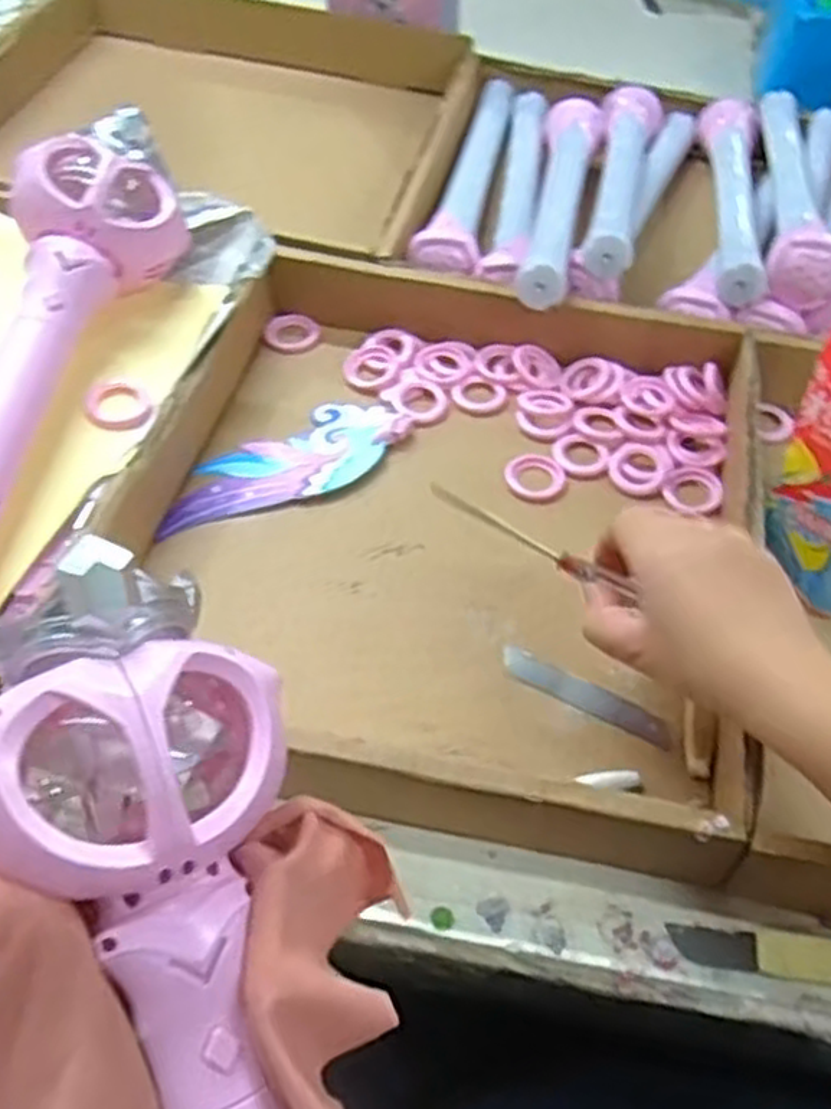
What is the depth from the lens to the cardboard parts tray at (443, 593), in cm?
56.7
